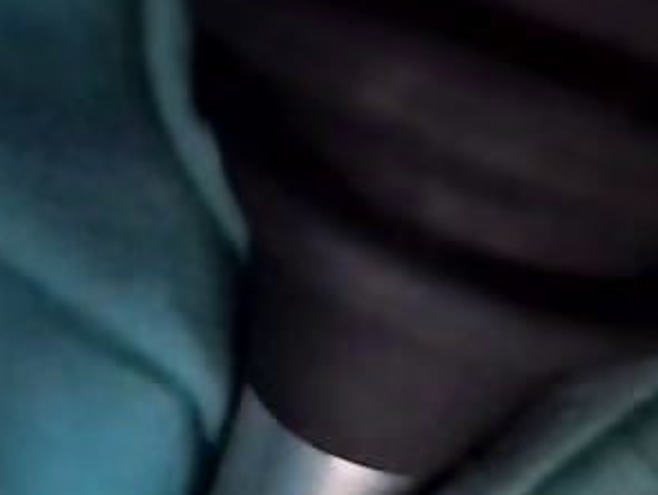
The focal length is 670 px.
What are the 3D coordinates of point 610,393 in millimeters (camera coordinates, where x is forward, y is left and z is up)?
(77, -30, -16)

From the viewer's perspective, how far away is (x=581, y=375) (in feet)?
0.251

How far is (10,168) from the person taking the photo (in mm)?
74

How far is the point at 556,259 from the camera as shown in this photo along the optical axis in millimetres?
77

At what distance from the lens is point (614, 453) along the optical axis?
0.077 meters

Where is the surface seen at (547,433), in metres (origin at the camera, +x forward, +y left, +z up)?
(0.076, -0.023, -0.020)

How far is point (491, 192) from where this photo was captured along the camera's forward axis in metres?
0.083

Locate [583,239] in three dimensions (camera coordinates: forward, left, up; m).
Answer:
(0.077, -0.026, 0.000)

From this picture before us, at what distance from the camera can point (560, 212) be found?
8.0 cm

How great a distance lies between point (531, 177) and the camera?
0.084m

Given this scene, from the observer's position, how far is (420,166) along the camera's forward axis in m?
0.083

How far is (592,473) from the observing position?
3.00 inches
